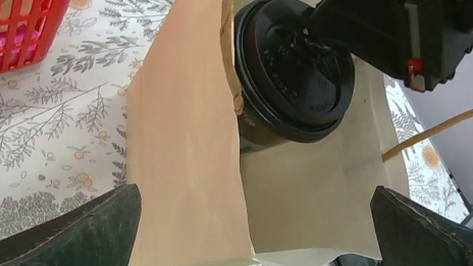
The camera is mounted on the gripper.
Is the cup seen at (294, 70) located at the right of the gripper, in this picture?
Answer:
yes
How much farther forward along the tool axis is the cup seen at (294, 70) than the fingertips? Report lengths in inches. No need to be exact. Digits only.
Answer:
4
